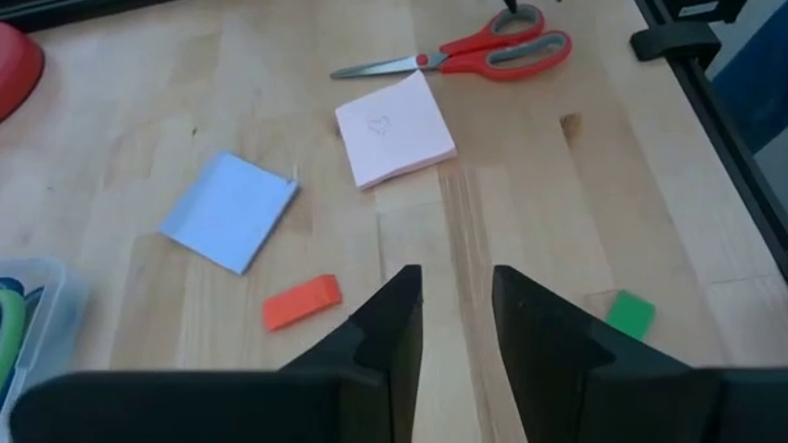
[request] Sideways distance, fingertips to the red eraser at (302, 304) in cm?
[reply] Left: 8.6 cm.
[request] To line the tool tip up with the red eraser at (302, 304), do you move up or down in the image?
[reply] Down.
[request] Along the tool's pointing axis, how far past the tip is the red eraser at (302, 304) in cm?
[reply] Around 13.5 cm.
